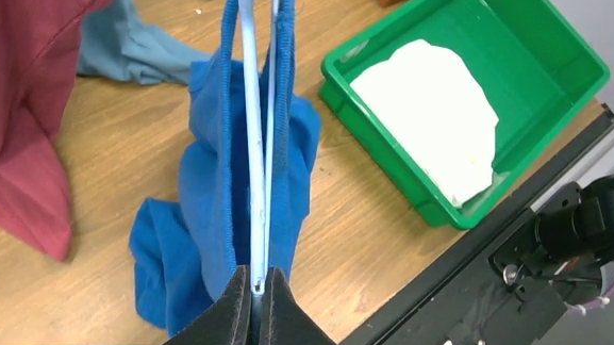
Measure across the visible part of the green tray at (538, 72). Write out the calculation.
Real size ≈ 24.3 cm
Edges: (401, 7), (531, 161)
Apparent size = sqrt((531 - 401)^2 + (161 - 7)^2) = 202 px
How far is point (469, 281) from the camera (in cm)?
50.3
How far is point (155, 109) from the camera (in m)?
0.45
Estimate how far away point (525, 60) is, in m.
0.62
